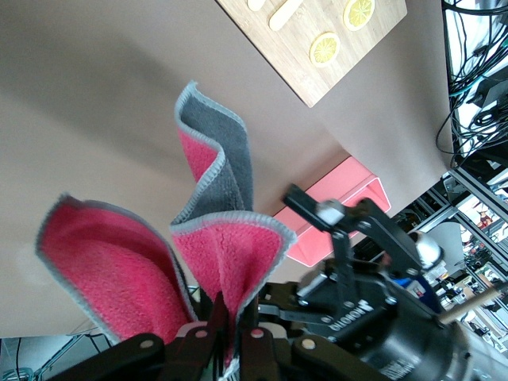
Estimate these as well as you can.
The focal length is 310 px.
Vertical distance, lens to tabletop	45 centimeters
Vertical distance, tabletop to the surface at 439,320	44 centimeters
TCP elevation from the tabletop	39 centimeters
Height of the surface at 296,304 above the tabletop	37 centimeters
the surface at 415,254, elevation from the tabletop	39 centimeters
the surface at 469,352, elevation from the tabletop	47 centimeters
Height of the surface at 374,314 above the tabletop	41 centimeters
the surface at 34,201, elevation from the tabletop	0 centimeters
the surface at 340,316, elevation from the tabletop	40 centimeters
